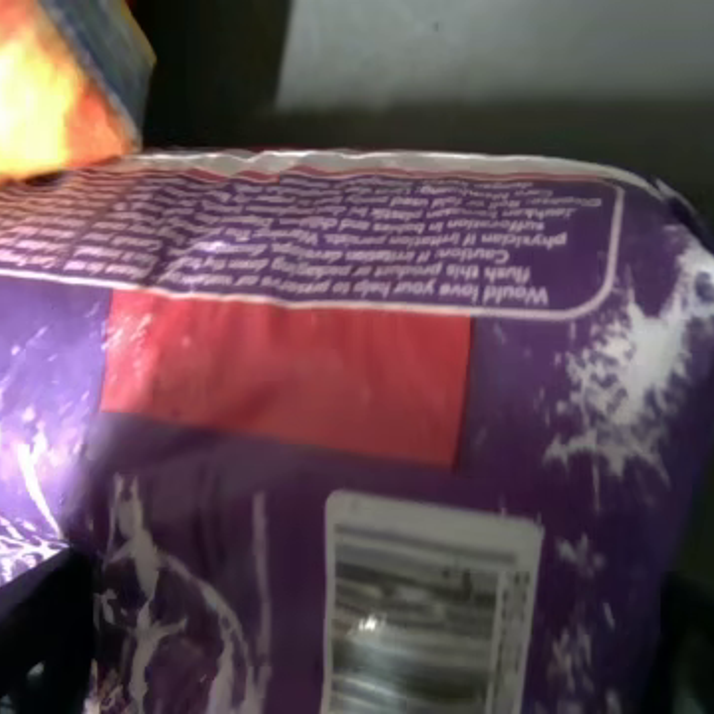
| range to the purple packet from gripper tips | 42 millimetres. |
